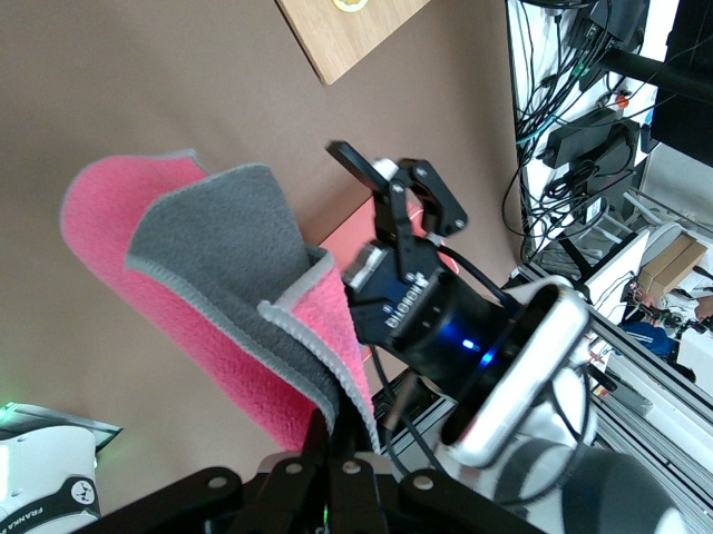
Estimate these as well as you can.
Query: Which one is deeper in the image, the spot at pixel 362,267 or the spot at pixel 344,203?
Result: The spot at pixel 344,203.
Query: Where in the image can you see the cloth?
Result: 213,299
